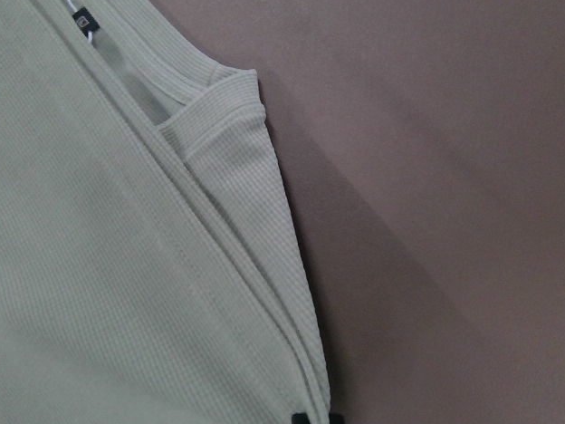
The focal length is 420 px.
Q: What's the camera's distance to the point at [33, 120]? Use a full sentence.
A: The point at [33, 120] is at a depth of 0.215 metres.
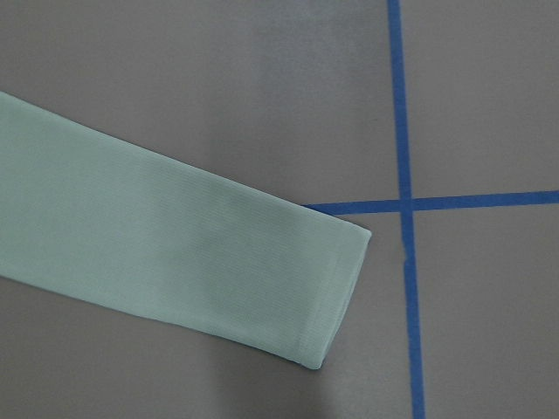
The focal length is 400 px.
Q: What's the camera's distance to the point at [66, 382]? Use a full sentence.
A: The point at [66, 382] is at a depth of 0.359 metres.
